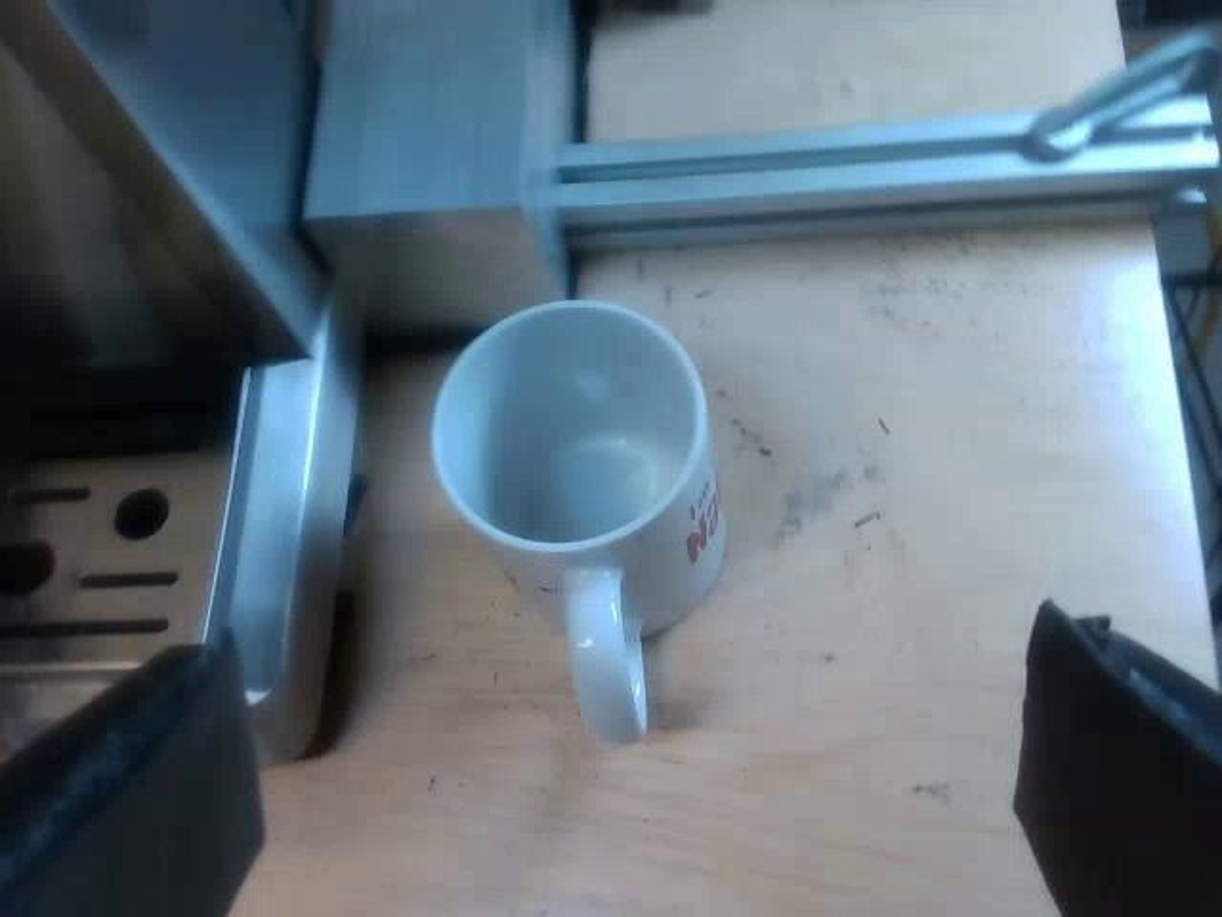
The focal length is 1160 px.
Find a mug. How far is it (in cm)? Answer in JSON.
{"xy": [569, 419], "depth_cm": 40.1}
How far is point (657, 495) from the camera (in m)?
0.41
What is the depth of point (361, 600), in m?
0.43
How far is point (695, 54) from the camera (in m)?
0.51
